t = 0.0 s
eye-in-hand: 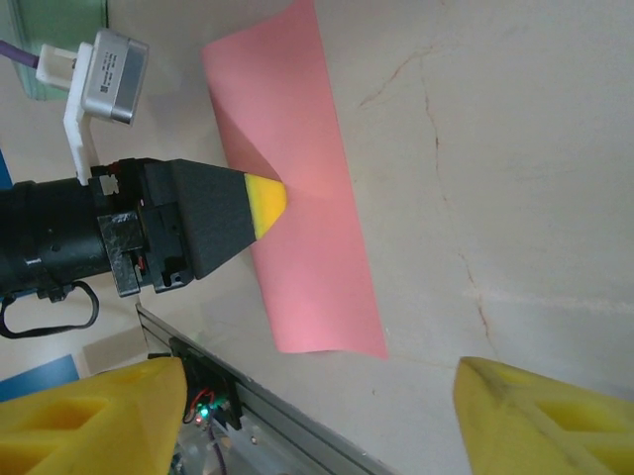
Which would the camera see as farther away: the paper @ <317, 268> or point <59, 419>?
Of the paper @ <317, 268> and point <59, 419>, the one farther from the camera is the paper @ <317, 268>.
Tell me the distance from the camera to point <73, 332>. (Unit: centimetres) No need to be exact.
Relative to the camera, point <73, 332> sits at a depth of 69 centimetres.
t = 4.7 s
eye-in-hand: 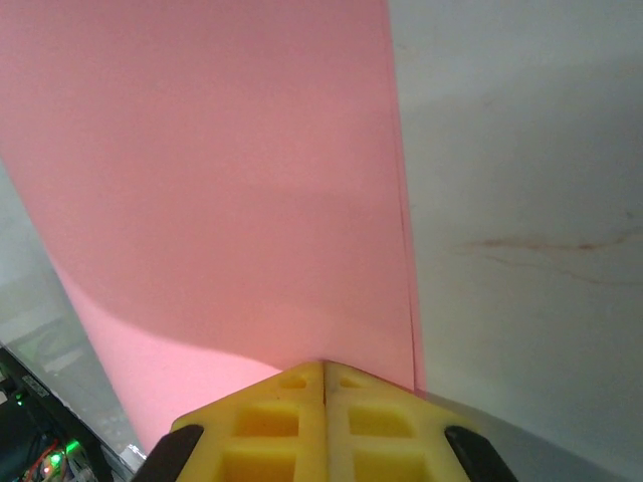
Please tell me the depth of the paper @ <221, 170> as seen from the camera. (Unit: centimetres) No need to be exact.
The paper @ <221, 170> has a depth from the camera of 8 centimetres.
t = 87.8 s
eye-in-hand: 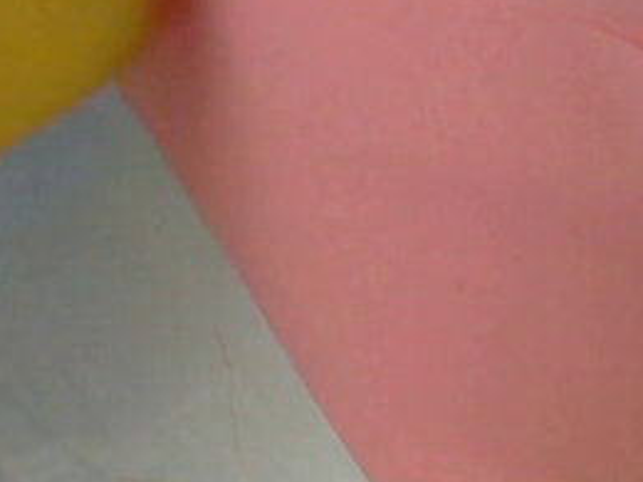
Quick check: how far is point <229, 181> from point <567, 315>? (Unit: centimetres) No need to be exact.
As the crow flies, point <229, 181> to point <567, 315> is 4 centimetres.
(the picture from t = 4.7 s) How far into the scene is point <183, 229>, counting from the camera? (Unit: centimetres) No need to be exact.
The depth of point <183, 229> is 10 centimetres.
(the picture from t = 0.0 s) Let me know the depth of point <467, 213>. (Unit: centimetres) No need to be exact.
Point <467, 213> has a depth from the camera of 15 centimetres.
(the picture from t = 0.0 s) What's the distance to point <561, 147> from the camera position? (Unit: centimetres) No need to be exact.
The scene depth at point <561, 147> is 12 centimetres.
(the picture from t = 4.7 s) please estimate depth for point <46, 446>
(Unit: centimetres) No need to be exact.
The distance between the lens and point <46, 446> is 34 centimetres.
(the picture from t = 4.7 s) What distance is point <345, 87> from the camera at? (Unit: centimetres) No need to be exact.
Point <345, 87> lies at roughly 6 centimetres from the camera.
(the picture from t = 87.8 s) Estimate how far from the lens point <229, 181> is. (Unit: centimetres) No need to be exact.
The range from the camera to point <229, 181> is 10 centimetres.
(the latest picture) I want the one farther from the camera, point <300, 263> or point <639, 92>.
Of point <300, 263> and point <639, 92>, the camera is farther from point <300, 263>.
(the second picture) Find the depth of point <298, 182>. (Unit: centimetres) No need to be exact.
The depth of point <298, 182> is 7 centimetres.
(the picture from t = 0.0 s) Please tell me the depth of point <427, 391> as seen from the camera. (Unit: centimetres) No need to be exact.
Relative to the camera, point <427, 391> sits at a depth of 20 centimetres.
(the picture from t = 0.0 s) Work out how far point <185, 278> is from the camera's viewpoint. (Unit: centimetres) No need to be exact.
The distance between the lens and point <185, 278> is 19 centimetres.
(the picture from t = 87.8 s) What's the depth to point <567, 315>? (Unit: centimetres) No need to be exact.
From where the picture was taken, point <567, 315> is about 7 centimetres away.
